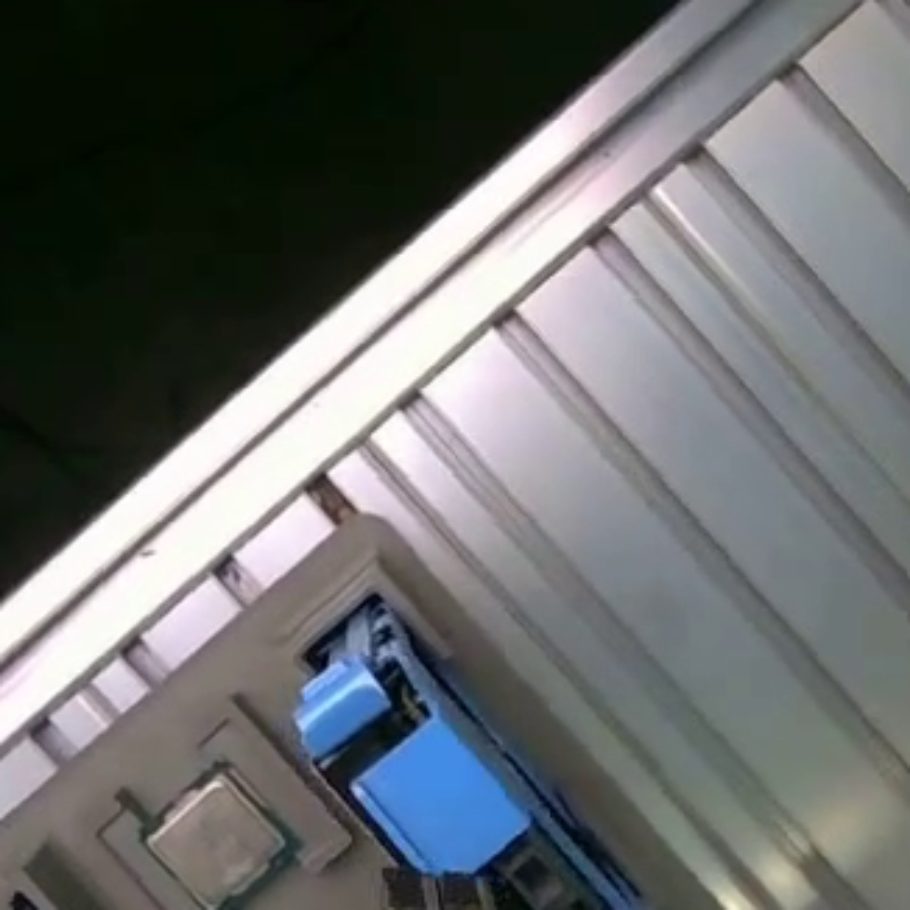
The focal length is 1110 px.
1. Measure the width of the square silver processor chip @ 213,838 from the image. Use m.
0.032m.
2. Tell me how far into the scene the square silver processor chip @ 213,838 sits, measured from the camera. Use m.
0.336m.
